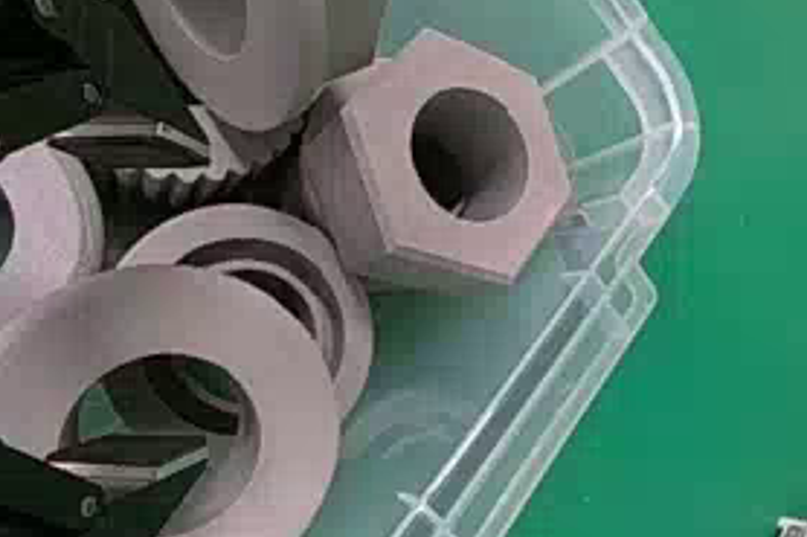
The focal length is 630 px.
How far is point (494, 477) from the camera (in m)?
0.18
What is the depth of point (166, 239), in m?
0.22
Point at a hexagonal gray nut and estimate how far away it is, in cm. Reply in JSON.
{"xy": [407, 219], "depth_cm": 21.5}
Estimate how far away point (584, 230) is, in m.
0.23
